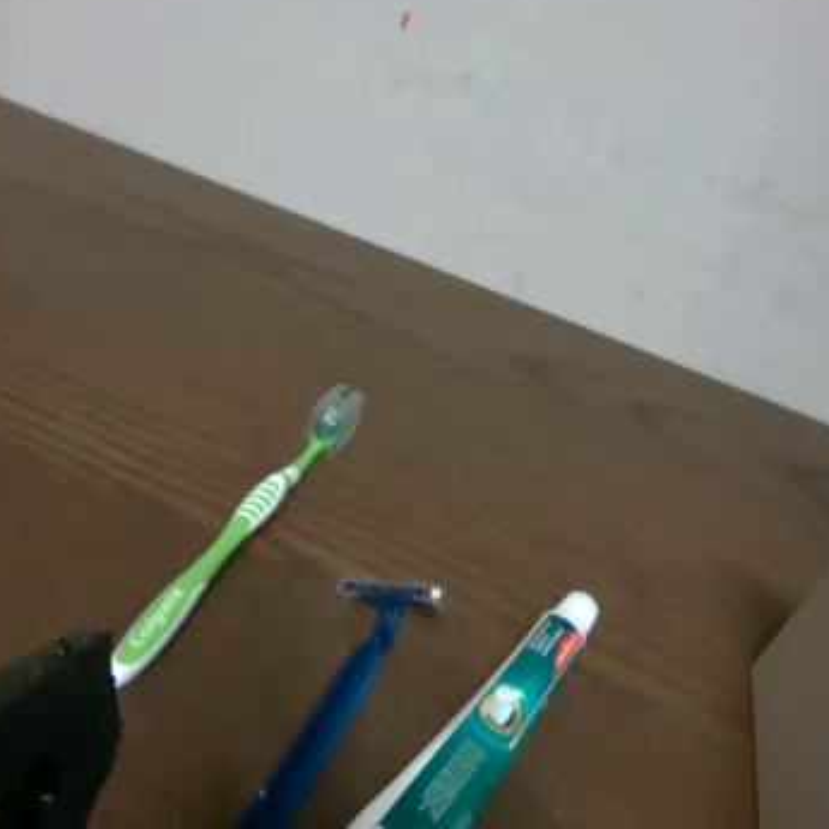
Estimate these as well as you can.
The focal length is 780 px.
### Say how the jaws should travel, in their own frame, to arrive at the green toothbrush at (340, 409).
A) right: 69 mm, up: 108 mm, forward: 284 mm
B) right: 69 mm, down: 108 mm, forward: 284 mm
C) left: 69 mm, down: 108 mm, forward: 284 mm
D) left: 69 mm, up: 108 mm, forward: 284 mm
C) left: 69 mm, down: 108 mm, forward: 284 mm

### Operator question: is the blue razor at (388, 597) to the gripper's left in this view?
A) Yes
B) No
A) Yes

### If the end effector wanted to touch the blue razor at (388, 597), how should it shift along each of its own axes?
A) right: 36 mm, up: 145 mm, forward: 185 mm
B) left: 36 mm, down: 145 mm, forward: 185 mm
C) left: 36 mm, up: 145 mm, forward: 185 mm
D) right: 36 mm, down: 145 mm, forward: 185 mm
B) left: 36 mm, down: 145 mm, forward: 185 mm

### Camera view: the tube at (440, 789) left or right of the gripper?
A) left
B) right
A) left

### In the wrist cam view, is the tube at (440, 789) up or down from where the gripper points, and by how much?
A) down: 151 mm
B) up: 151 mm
A) down: 151 mm

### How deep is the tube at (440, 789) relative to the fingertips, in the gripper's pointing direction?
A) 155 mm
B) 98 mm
B) 98 mm

